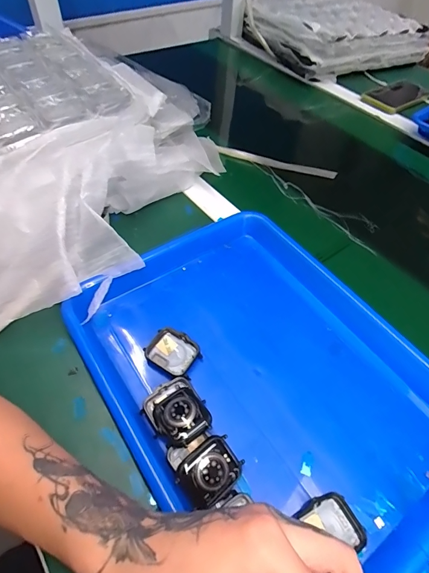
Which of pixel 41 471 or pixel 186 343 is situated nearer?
pixel 41 471

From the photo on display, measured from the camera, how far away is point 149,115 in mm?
412

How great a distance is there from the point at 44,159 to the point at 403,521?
435 millimetres

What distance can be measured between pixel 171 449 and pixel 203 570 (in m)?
0.115

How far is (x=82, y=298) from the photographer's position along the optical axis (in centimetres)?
32.8

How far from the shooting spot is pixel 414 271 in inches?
34.68

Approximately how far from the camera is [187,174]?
0.476m

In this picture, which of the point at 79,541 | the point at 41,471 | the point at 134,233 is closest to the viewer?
the point at 79,541

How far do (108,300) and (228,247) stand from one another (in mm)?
152

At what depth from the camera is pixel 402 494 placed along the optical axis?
0.275 metres

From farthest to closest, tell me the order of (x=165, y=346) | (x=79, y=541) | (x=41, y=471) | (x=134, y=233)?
(x=134, y=233)
(x=165, y=346)
(x=41, y=471)
(x=79, y=541)

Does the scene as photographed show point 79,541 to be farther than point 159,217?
No

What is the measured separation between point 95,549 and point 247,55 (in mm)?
937

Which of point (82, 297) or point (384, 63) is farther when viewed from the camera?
point (384, 63)

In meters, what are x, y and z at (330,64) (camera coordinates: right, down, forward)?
(0.229, -0.438, 0.690)

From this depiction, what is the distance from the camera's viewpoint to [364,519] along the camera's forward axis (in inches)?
10.41

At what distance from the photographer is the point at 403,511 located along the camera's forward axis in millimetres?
266

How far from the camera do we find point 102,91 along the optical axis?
1.338ft

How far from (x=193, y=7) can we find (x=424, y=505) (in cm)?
172.3

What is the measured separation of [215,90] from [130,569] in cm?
99.6

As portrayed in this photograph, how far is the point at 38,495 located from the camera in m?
0.202

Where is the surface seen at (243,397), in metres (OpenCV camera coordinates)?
(0.026, 0.097, 0.314)

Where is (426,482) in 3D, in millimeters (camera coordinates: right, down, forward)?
(165, 152, 279)
